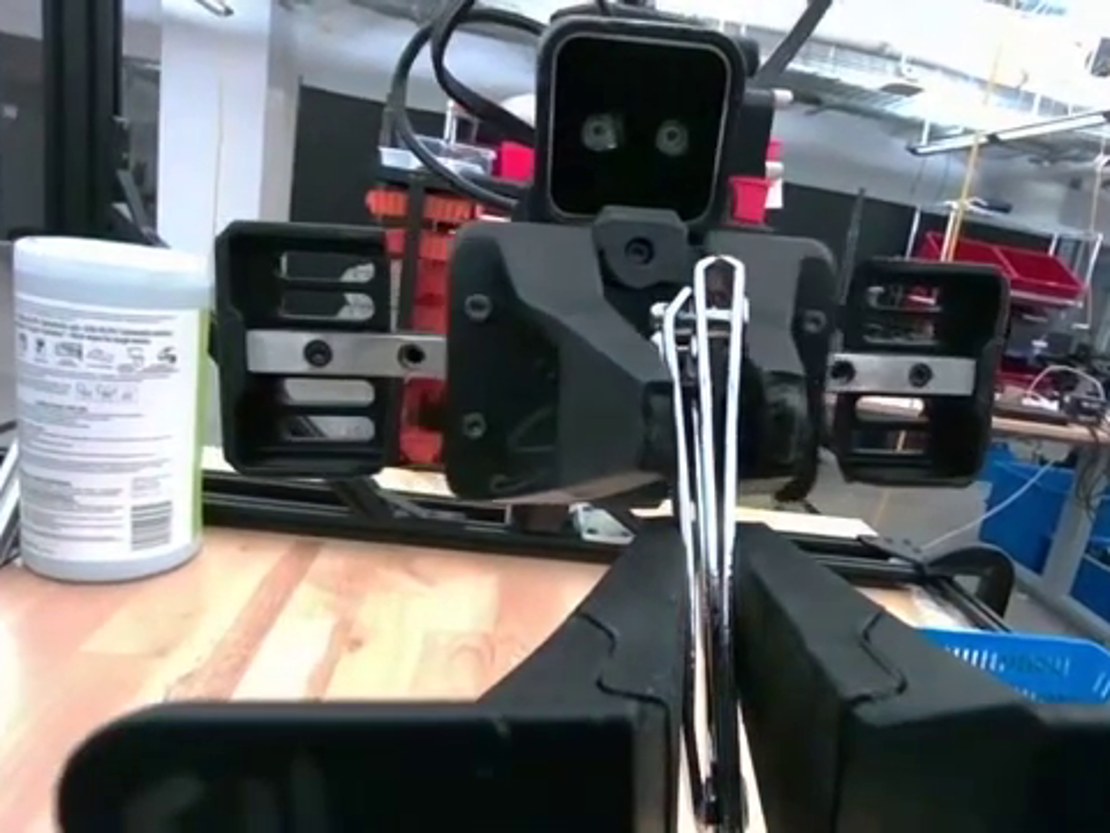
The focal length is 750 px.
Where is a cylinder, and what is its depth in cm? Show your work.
Pixel: (109, 297)
Edge pixels: (113, 244), (113, 579)
Size in the image = 579 - 244 = 335 px
Real size: about 21.3 cm
Depth = focal length * real size / size in the image = 750 * 21.3 / 335 = 47.7 cm
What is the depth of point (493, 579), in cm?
58.1
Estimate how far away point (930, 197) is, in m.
4.90
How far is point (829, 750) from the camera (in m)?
0.06
